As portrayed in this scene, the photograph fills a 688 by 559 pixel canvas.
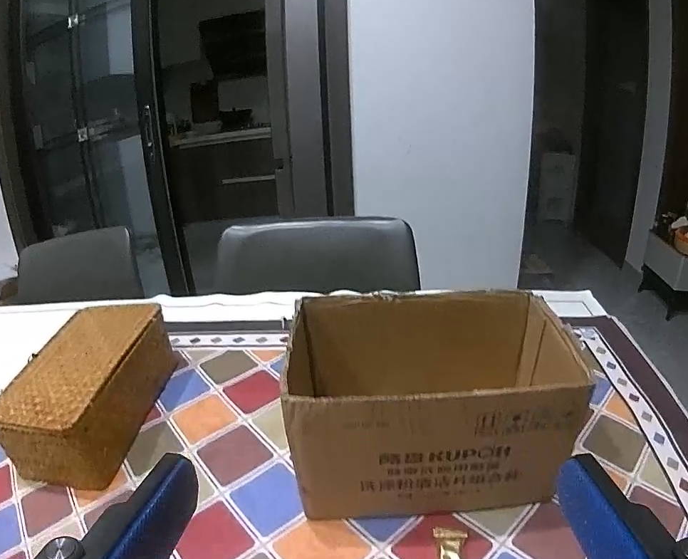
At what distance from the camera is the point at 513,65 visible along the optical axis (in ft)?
3.982

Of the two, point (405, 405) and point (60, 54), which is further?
point (60, 54)

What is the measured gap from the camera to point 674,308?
76.04 inches

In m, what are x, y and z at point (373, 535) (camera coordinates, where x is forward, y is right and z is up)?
(0.331, 0.023, -0.219)

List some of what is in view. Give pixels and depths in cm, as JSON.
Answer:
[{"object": "woven wicker box", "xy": [84, 394], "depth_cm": 39.0}, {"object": "gold-wrapped candy", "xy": [449, 557], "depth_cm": 29.3}, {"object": "open cardboard box", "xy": [433, 411], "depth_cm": 28.2}]

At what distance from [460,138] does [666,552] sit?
55.84 inches

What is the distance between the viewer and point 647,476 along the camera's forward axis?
340 mm

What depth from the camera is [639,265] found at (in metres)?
2.264

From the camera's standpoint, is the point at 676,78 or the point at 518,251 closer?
the point at 518,251

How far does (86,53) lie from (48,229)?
0.817 m

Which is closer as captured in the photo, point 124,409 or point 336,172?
point 124,409

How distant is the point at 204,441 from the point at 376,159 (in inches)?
44.56

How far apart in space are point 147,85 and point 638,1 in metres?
2.808

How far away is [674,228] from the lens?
1814 mm

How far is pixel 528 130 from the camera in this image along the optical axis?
130.1cm

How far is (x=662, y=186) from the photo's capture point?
1977mm

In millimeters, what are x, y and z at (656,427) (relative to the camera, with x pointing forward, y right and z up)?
(397, 366, -165)

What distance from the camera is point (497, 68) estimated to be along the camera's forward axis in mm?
1225
